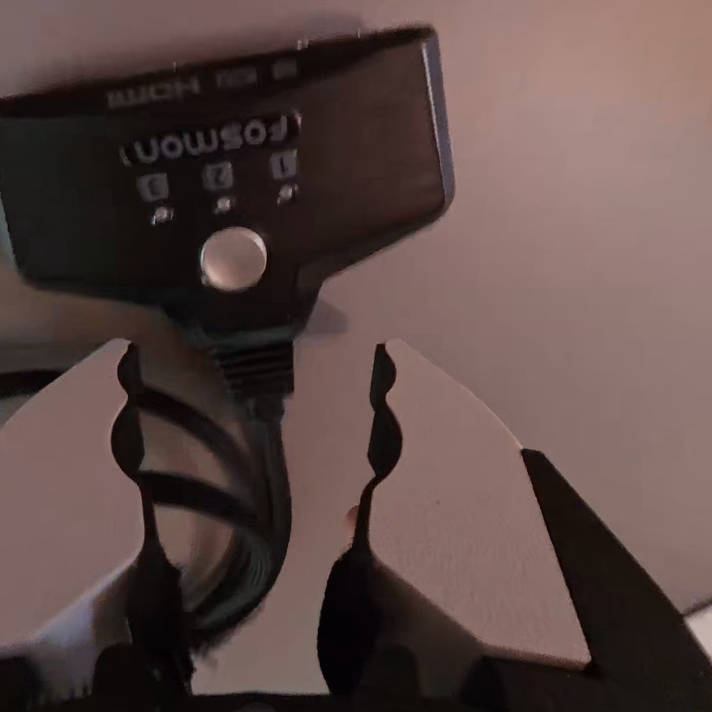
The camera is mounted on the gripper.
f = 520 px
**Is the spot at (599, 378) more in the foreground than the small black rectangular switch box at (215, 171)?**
Nope.

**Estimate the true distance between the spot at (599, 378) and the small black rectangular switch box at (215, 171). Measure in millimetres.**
My estimate is 150 mm.

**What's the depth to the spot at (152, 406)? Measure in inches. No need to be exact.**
Depth: 6 in.

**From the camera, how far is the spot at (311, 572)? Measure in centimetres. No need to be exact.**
The camera is 21 cm from the spot at (311, 572).

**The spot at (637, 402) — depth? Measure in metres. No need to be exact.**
Close to 0.21 m.

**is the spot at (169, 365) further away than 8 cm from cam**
Yep.

